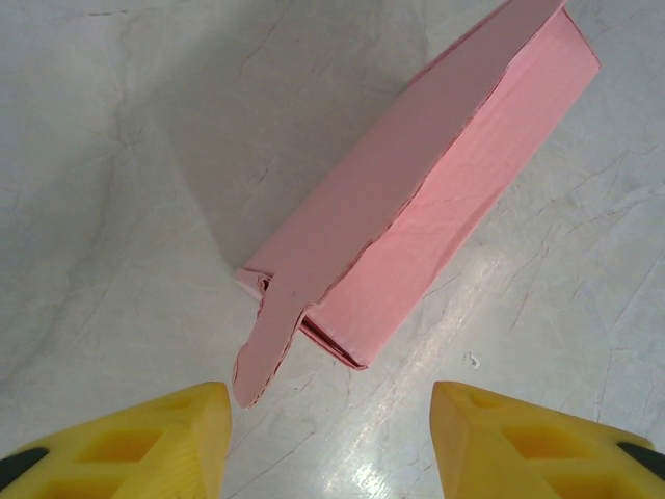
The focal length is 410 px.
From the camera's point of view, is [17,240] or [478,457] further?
[17,240]

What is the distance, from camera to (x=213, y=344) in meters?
0.212

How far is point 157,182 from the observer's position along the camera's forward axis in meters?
0.210

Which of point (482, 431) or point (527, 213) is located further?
point (527, 213)

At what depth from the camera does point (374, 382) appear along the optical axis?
0.232 meters

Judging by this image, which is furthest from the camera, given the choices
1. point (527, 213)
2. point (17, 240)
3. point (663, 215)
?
point (663, 215)

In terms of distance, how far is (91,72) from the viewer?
0.205 metres

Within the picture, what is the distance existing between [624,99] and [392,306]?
0.928 feet

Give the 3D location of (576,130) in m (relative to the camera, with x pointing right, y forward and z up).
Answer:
(0.172, 0.278, 0.083)

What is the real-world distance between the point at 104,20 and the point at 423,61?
0.180 meters

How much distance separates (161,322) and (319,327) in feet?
0.389

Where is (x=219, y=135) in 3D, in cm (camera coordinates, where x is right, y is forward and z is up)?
(-5.7, 21.9, 6.2)

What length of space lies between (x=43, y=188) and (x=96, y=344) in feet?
0.264

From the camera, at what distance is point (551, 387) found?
26.2 centimetres

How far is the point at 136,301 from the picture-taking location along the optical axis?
0.670 ft

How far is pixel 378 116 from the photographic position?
0.795 feet

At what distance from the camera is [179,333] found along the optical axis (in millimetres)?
208

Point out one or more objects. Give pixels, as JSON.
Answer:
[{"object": "paper box", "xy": [416, 203]}]
